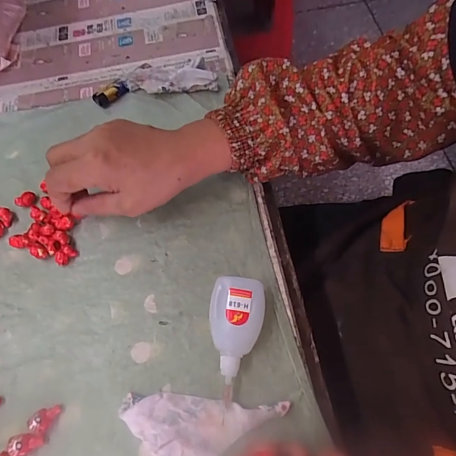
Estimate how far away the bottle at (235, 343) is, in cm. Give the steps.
Opposite edges: (245, 277), (226, 412)
Real size ~ 11.4 cm
Apparent size = sqrt((245 - 226)**2 + (412 - 277)**2) = 136 px
Focal length ~ 360 px
Distance = focal length * real size / apparent size = 360 * 11.4 / 136 = 30.2 cm
